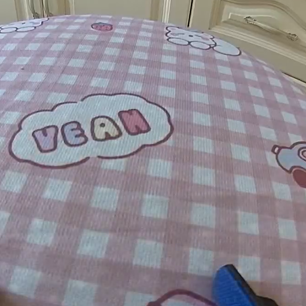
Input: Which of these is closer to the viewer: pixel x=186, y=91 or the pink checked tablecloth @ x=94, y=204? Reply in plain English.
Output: The pink checked tablecloth @ x=94, y=204, I think.
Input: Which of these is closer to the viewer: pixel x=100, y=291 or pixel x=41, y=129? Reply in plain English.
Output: Pixel x=100, y=291, I think.
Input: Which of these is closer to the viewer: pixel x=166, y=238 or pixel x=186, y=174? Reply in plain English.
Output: Pixel x=166, y=238, I think.
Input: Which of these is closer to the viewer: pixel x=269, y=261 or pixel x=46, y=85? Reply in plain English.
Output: Pixel x=269, y=261, I think.
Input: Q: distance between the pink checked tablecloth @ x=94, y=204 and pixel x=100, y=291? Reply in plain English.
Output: approx 4.2 cm
